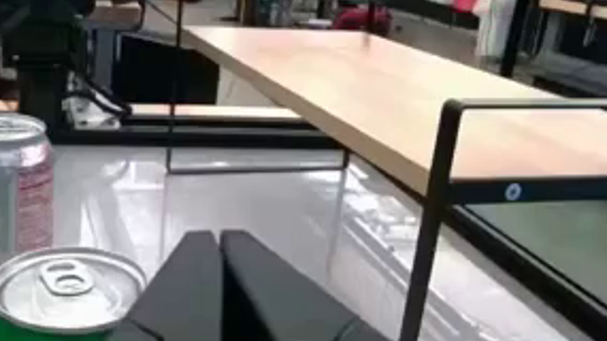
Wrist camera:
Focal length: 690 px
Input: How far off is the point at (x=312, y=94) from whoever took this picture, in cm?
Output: Around 43.4 centimeters.
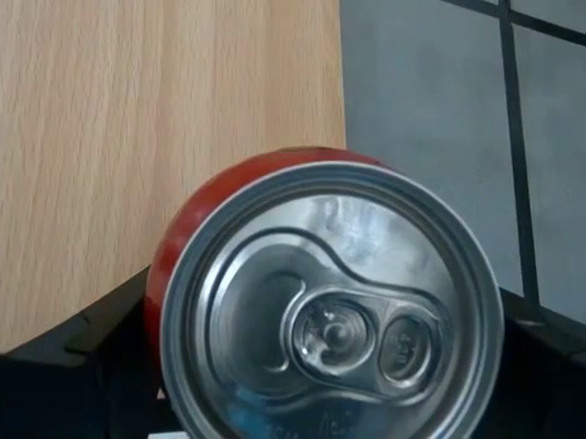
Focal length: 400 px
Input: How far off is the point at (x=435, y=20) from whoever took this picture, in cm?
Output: Around 143.7 centimeters.
